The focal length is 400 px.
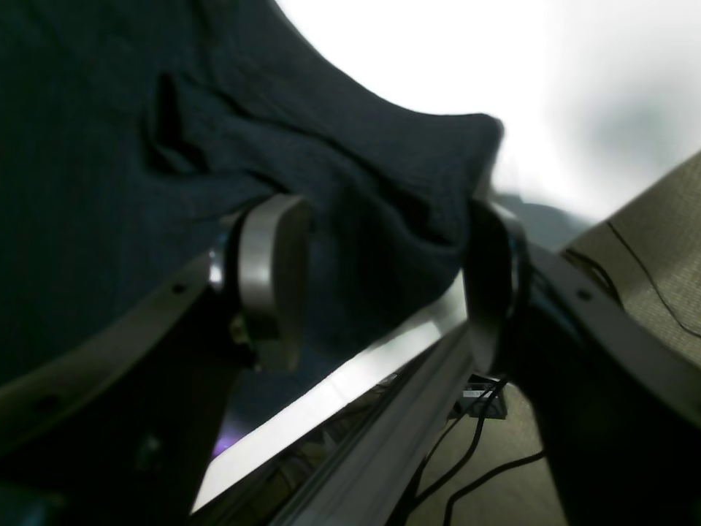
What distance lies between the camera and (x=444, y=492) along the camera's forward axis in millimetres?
1152

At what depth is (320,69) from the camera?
170 millimetres

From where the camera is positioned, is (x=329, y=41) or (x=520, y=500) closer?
(x=329, y=41)

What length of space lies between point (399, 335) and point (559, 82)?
11.4cm

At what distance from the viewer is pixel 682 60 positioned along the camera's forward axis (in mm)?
110

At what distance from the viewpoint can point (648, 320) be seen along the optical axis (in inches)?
28.75

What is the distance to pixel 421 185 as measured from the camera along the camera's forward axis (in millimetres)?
150

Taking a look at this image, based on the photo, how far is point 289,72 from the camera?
0.579ft

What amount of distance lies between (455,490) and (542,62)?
4.111 feet

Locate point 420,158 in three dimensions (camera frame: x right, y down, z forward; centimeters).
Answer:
(2.7, -4.0, 15.1)

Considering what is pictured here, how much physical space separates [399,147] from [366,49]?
0.042 meters

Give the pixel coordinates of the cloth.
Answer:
(95,183)

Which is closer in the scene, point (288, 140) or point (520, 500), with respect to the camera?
point (288, 140)

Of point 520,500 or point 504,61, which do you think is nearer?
point 504,61

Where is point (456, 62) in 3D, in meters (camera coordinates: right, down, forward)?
(0.039, -0.073, 0.143)

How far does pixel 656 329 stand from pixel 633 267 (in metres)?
0.133

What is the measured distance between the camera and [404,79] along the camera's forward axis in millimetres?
154

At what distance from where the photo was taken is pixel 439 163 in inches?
5.78
